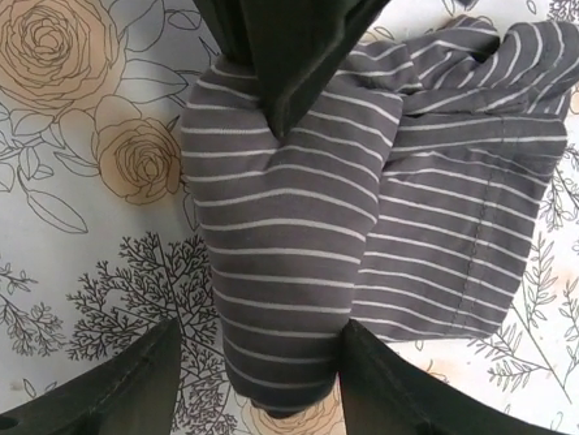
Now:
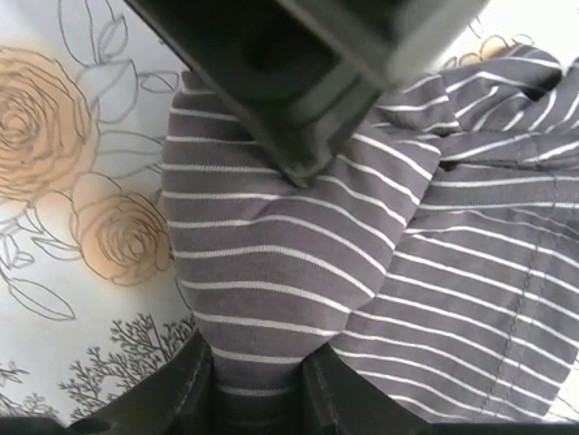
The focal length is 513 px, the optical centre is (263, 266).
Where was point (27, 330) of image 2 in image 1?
[41, 240]
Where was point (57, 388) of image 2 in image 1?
[65, 299]
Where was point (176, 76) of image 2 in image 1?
[199, 16]
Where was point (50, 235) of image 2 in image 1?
[71, 150]
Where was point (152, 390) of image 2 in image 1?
on the gripper
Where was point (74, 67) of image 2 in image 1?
out of view
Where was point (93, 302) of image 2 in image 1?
[105, 218]
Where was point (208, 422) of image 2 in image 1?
on the gripper
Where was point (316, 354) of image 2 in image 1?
on the gripper
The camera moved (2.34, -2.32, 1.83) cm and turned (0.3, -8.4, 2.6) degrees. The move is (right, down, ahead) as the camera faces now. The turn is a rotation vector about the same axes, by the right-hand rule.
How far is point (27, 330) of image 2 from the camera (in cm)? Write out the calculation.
Same point in image 1: (41, 240)
Lens distortion: small
Without the rotation = (41, 240) rotated by (-0.3, 8.4, -2.6) degrees = (125, 252)
Disparity in x = 125 − 27 = 98 px
Pixels from centre = 125 − 263 = -138 px
Depth = (focal length × move right − pixels from centre × move ahead) ÷ disparity = (513 × 2.34 − (-138) × 1.83) ÷ 98 = (1200.42 − (-252.54)) ÷ 98 = 1452.96 ÷ 98 = 14.8 cm
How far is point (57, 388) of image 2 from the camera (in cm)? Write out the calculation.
Same point in image 1: (65, 299)
Lens distortion: small
Without the rotation = (65, 299) rotated by (-0.3, 8.4, -2.6) degrees = (149, 307)
Disparity in x = 149 − 57 = 92 px
Pixels from centre = 149 − 263 = -114 px
Depth = (focal length × move right − pixels from centre × move ahead) ÷ disparity = (513 × 2.34 − (-114) × 1.83) ÷ 92 = (1200.42 − (-208.62)) ÷ 92 = 1409.04 ÷ 92 = 15.3 cm
